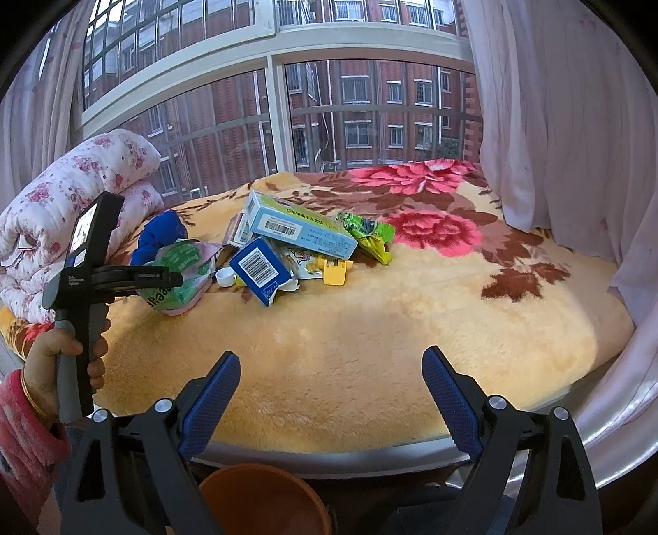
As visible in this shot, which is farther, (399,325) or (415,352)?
(399,325)

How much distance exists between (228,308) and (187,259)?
9.1 cm

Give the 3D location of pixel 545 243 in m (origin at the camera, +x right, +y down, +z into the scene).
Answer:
(0.451, -0.088, 0.388)

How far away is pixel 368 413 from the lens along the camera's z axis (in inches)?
7.02

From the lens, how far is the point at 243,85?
0.601 meters

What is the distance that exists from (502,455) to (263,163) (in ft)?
3.027

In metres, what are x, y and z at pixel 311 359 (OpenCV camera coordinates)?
(-0.018, 0.065, 0.215)

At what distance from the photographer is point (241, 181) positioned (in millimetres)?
823

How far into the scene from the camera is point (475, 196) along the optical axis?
1.809 feet

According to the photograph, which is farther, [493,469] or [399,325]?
[399,325]

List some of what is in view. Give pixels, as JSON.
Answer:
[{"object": "brown bucket", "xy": [263, 502]}]

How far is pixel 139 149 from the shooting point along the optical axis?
0.505 meters

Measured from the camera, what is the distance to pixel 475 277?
0.304m

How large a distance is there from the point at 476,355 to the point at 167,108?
3.598ft

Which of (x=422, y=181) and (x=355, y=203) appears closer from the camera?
(x=355, y=203)

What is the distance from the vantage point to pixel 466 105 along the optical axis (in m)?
0.633

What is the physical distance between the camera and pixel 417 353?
0.215 meters

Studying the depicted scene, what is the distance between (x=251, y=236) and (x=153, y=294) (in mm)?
151
